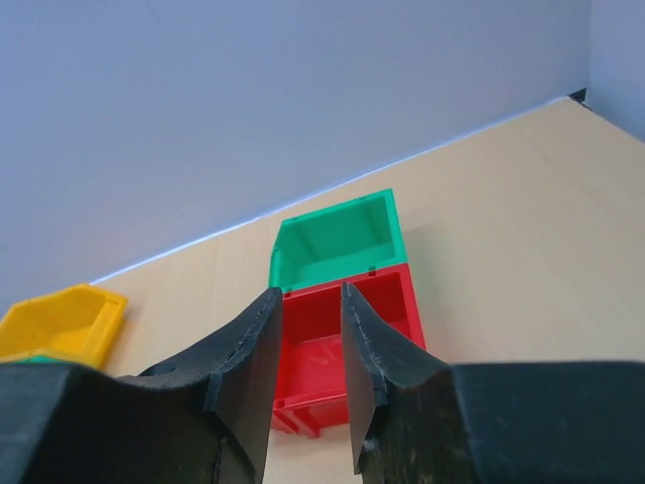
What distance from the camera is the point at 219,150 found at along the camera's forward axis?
599 millimetres

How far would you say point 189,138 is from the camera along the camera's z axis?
582 millimetres

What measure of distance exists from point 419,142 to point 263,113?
0.246 metres

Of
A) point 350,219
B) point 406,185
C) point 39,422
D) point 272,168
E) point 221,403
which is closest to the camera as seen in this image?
point 39,422

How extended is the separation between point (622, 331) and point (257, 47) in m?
0.508

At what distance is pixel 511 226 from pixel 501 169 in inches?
4.42

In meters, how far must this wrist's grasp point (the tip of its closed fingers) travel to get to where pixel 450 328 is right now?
0.291

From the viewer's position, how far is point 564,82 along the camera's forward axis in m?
0.590

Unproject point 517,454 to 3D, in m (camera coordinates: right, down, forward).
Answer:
(0.015, 0.016, 0.030)

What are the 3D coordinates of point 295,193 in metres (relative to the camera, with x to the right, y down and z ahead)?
(-0.047, -0.085, 0.661)

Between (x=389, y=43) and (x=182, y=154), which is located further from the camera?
(x=182, y=154)

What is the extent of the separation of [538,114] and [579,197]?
0.199 m

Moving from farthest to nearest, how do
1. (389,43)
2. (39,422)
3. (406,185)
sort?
1. (406,185)
2. (389,43)
3. (39,422)

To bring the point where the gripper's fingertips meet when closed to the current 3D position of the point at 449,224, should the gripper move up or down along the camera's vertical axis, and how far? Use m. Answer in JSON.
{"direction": "up", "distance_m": 0.045}

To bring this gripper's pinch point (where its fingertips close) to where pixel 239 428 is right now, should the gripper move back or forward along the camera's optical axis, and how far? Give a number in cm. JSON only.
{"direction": "back", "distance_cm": 7.3}

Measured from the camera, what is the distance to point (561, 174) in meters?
0.491

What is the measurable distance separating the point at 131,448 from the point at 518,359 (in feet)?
1.237

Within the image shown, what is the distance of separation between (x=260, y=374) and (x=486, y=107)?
0.616 m

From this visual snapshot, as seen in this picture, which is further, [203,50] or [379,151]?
[379,151]

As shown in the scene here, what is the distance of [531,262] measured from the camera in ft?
1.377

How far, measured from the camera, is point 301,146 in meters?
0.610

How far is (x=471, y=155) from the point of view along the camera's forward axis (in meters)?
0.584

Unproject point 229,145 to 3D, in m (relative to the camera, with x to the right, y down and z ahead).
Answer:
(-0.143, -0.148, 0.596)

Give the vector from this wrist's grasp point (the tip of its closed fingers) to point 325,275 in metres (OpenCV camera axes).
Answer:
(0.006, 0.021, 0.361)

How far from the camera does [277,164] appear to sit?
625 millimetres

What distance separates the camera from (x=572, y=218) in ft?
1.439
